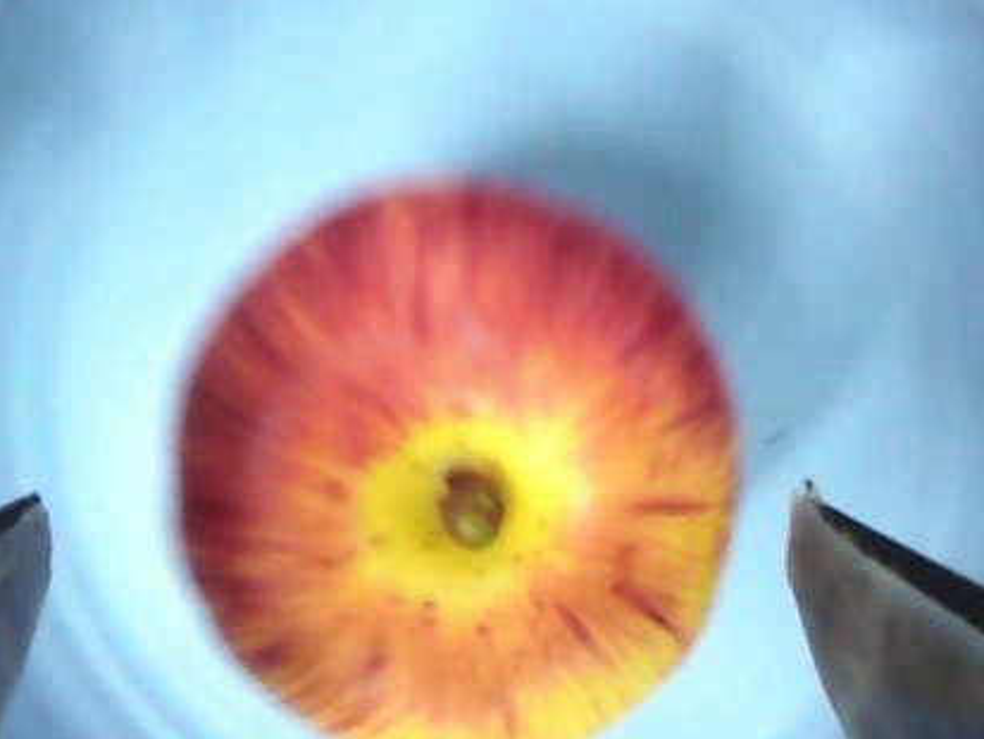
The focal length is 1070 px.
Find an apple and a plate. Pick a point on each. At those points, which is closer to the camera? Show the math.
Apple: pixel (461, 477), depth ≈ 11.7 cm
Plate: pixel (84, 63), depth ≈ 19.1 cm
Comparison: 11.7 < 19.1
Closer: apple
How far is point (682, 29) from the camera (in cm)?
17.8
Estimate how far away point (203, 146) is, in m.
0.190
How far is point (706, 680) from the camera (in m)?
0.186
